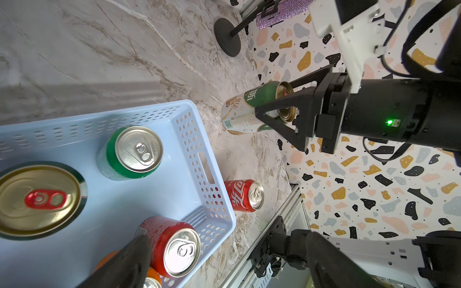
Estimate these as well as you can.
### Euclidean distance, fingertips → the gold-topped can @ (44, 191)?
My estimate: 16.4 centimetres.

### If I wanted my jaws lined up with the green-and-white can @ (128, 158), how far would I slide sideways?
Should be 11.4 centimetres left.

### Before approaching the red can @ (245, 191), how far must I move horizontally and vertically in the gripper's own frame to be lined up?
It's 3.6 centimetres right and 12.8 centimetres down in the gripper's frame.

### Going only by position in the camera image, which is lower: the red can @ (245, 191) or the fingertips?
In the camera image, the fingertips appear lower than the red can @ (245, 191).

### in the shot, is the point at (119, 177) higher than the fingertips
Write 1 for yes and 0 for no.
1.

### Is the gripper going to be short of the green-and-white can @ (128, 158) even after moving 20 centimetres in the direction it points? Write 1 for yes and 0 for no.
0

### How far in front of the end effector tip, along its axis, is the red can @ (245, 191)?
Around 19.3 centimetres to go.

